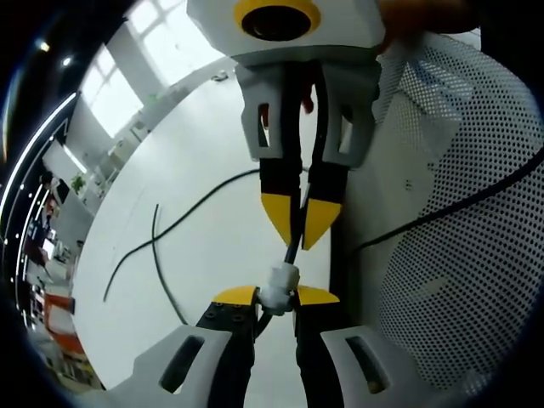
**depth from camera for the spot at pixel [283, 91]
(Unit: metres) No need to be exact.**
0.09 meters

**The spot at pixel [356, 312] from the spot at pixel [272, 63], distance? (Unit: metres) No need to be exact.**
0.24 meters

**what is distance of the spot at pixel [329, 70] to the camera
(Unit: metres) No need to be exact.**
0.07 meters

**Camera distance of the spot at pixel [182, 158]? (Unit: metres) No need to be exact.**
0.49 meters

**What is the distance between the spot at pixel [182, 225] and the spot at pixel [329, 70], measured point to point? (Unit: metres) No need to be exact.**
0.34 meters

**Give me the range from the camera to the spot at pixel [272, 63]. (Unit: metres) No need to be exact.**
0.08 meters

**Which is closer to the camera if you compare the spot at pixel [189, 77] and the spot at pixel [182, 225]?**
the spot at pixel [182, 225]

